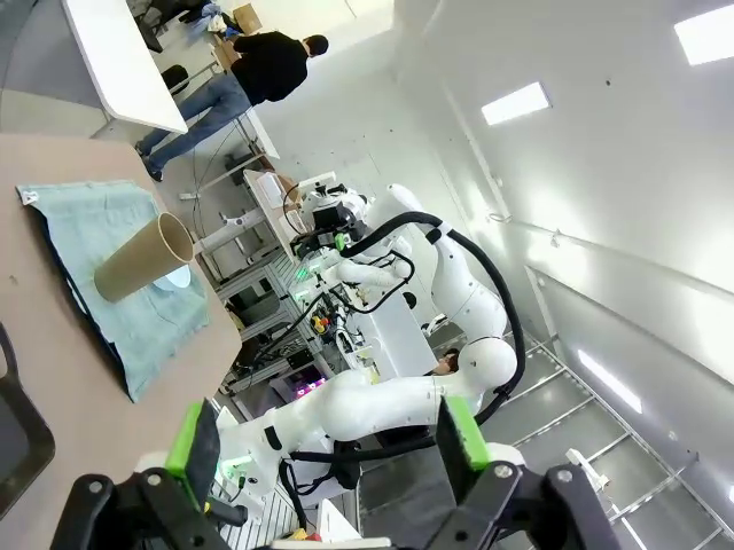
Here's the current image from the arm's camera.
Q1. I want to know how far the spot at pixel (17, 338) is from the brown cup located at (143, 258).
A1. 8.8 inches

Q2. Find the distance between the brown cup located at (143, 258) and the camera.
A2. 21.7 inches

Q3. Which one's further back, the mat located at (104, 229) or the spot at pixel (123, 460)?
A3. the mat located at (104, 229)

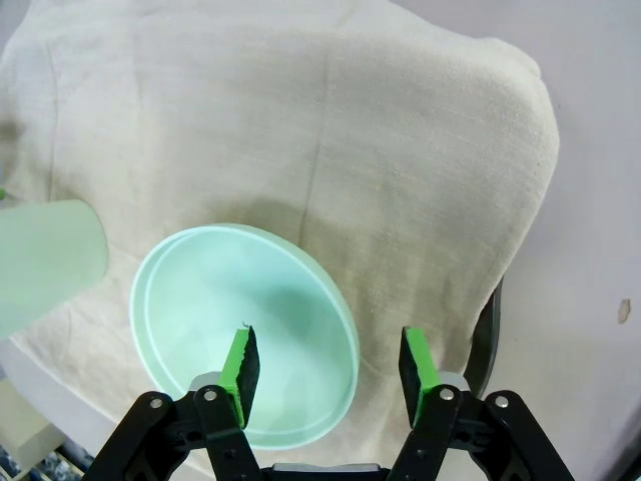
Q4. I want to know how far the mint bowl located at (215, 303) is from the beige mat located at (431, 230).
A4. 4.3 inches

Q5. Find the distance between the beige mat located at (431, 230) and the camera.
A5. 6.7 inches

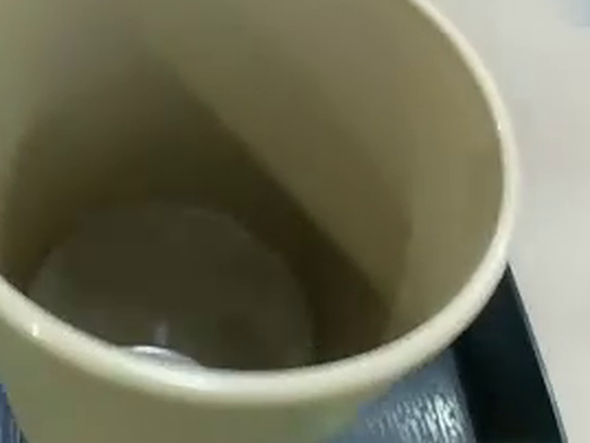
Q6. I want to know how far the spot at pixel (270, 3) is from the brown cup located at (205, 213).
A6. 2.5 inches

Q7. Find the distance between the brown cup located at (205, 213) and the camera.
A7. 7.6 inches

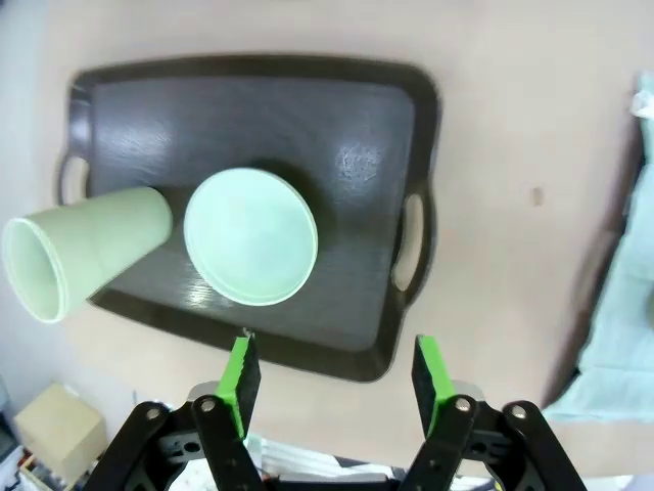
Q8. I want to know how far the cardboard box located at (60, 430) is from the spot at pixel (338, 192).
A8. 105.3 inches

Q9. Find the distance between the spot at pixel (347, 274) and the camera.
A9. 13.4 inches

